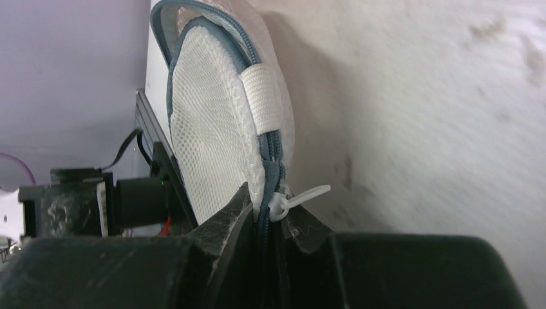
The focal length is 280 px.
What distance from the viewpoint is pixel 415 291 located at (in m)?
0.029

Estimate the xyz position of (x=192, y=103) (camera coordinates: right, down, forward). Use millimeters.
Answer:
(-47, -30, 167)

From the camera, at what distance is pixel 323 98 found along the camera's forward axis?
5.52 inches

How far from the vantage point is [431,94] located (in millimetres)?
96

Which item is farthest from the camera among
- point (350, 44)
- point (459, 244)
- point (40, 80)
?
point (40, 80)

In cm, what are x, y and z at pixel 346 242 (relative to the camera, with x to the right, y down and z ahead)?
(0.9, 1.0, 3.3)

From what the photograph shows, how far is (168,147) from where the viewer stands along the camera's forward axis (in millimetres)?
399

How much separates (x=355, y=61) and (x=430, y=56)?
33 mm

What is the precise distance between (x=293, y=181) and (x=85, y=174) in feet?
0.822

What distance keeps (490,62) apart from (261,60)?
0.073 metres

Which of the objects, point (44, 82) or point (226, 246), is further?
point (44, 82)

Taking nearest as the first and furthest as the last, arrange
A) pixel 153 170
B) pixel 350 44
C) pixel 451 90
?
pixel 451 90, pixel 350 44, pixel 153 170

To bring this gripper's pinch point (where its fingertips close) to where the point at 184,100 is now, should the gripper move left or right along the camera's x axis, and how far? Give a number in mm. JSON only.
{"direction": "left", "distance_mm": 51}

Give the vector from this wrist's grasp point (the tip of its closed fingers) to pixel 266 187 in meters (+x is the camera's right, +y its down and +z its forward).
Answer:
(0.002, -0.006, -0.047)

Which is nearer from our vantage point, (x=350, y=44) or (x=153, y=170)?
(x=350, y=44)

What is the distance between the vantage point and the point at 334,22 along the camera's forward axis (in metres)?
0.131

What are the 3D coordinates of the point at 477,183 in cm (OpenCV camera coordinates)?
(6.4, 0.9, 8.6)

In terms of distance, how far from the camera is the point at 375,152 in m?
0.117

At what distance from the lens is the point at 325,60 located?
138 millimetres

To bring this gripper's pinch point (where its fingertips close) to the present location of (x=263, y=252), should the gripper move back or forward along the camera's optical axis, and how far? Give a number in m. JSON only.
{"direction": "back", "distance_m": 0.053}

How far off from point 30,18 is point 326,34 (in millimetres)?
511

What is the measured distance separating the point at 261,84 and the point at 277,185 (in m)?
0.037

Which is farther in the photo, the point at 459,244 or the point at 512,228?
the point at 512,228

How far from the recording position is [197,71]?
0.143m

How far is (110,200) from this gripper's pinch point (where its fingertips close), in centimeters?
24.3

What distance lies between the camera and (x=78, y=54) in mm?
477
